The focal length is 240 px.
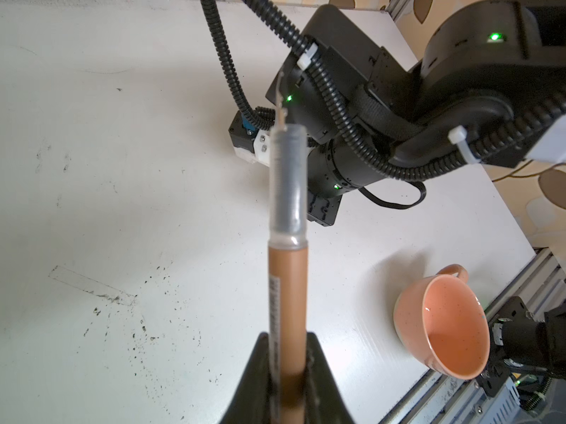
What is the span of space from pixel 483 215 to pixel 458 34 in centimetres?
52.2

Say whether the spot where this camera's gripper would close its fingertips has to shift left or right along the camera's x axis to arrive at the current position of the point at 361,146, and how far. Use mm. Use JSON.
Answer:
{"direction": "right", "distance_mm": 54}

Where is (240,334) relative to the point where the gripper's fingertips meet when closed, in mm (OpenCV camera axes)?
(-52, 89, 195)

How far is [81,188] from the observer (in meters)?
0.28

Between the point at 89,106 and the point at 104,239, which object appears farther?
the point at 89,106

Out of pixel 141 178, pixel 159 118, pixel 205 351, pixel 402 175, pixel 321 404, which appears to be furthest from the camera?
pixel 159 118

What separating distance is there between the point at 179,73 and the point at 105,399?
404mm

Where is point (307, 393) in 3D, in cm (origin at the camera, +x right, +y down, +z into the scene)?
(0.7, 5.1, 7.0)

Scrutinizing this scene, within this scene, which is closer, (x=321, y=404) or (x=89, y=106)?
(x=321, y=404)

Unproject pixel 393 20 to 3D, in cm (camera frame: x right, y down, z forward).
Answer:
(33.6, -54.2, 70.5)

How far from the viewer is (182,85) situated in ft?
1.23

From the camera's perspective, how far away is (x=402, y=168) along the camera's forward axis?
16.3 centimetres

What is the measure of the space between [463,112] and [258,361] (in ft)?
0.48

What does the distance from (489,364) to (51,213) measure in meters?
0.65

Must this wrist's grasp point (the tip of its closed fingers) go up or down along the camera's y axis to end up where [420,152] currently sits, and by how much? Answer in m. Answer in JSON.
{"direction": "up", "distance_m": 0.086}

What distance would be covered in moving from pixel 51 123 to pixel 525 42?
0.45m

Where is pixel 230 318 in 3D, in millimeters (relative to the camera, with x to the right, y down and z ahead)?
(-64, 122, 291)

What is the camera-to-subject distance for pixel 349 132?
0.16 meters

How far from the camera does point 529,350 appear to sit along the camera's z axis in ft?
1.17

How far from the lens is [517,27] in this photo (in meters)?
0.12

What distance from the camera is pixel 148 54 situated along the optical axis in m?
0.37

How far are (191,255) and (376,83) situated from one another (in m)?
0.26

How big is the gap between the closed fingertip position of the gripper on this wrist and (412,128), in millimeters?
138

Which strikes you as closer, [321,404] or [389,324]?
[321,404]

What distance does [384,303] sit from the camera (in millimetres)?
365

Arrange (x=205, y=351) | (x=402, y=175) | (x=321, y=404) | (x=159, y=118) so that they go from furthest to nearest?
(x=159, y=118) > (x=205, y=351) > (x=402, y=175) > (x=321, y=404)

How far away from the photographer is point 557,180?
51.8 centimetres
